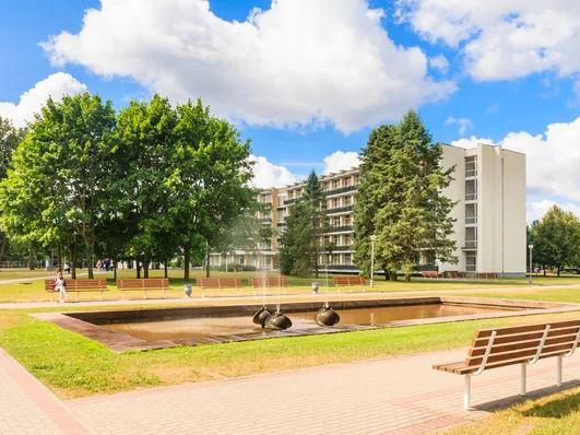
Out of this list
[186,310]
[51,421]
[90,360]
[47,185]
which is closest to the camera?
[51,421]

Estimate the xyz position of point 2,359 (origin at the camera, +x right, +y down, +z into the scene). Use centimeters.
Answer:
(-492, 242, 898)

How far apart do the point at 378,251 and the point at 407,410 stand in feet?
129

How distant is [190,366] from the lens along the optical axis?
8454 millimetres

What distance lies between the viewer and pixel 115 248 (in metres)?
39.5

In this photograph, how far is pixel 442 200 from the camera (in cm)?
4547

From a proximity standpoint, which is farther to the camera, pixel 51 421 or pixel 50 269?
pixel 50 269

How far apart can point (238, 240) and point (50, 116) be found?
16719 mm

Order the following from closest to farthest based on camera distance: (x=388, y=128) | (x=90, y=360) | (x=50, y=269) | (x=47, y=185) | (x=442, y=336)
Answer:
(x=90, y=360), (x=442, y=336), (x=47, y=185), (x=388, y=128), (x=50, y=269)

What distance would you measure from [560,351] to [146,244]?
101ft

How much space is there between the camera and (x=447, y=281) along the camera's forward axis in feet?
160

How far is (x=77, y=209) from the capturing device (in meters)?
35.9

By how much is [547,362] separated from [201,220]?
3231 centimetres

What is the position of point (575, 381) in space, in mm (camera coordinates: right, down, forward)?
(4049, 2336, 7666)

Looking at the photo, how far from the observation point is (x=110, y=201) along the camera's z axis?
35.7 meters

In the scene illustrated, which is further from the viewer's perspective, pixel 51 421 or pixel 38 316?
pixel 38 316

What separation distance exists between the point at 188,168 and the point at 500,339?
32.0 metres

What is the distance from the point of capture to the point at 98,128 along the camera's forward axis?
3645cm

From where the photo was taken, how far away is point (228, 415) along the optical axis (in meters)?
5.77

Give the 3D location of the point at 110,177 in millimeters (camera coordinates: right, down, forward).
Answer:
(-12557, -2795, 36970)

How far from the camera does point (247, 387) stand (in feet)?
23.4

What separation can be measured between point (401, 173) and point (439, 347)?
120ft
